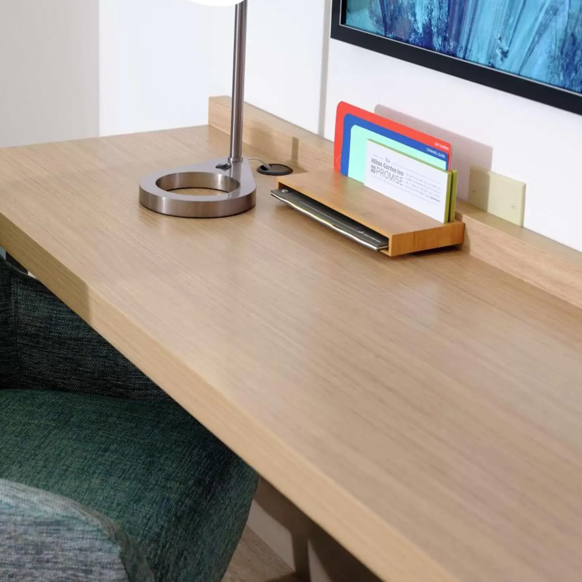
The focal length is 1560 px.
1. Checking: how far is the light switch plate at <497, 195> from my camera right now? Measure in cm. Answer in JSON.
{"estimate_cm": 207}
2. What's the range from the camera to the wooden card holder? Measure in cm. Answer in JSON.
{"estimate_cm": 210}
